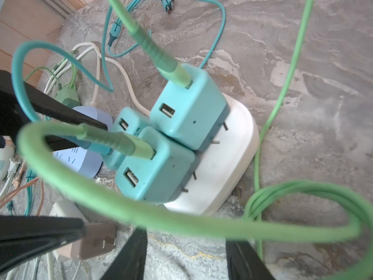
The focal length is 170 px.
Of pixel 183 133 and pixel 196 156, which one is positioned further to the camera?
pixel 196 156

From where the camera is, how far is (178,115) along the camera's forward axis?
0.094 m

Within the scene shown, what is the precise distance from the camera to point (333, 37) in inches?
5.23

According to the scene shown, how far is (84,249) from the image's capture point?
0.165m

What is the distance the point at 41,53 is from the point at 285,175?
0.795 meters

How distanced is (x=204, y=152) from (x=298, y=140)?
7.1 centimetres

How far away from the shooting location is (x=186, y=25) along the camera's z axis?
226 millimetres

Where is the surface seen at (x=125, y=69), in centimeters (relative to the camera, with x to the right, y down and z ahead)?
(-10.1, -10.8, 27.6)

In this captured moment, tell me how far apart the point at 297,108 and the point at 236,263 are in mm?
113

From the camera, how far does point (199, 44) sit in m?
0.204

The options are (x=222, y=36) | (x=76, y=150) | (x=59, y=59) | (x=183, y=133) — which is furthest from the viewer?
(x=59, y=59)

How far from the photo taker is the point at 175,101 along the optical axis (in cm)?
9.6

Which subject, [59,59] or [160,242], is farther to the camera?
[59,59]

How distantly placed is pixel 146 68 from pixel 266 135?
0.625ft

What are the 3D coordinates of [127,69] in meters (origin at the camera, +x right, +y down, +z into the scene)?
(-0.096, -0.108, 0.272)

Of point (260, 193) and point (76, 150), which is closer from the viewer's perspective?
point (260, 193)

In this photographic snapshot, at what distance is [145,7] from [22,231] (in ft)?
1.124

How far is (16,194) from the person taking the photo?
376 mm

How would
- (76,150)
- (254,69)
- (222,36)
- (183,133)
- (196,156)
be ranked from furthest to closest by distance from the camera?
1. (76,150)
2. (222,36)
3. (254,69)
4. (196,156)
5. (183,133)

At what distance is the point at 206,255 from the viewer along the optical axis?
0.140m

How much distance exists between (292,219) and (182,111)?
10.2 cm

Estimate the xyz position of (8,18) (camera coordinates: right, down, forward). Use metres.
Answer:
(-0.541, -0.347, 0.496)

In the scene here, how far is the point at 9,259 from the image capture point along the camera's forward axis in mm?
82
